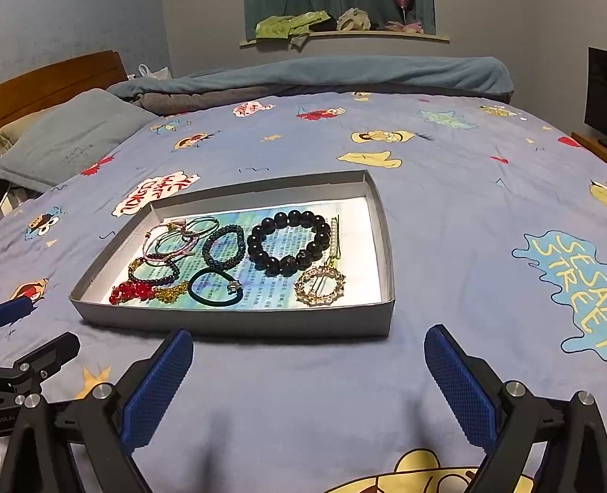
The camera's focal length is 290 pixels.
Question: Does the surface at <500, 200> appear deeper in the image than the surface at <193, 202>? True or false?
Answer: False.

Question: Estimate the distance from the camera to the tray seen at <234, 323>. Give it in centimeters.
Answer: About 18.2 centimetres from the camera.

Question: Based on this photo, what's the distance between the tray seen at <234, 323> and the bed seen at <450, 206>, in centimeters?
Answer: About 25.5 centimetres, straight-line.

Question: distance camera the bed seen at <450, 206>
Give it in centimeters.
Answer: I'd say 29.2 centimetres.

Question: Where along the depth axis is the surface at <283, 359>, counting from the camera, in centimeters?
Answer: That's 17.3 centimetres.

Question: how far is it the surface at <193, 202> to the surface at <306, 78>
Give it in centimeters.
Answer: approx 91.1 centimetres

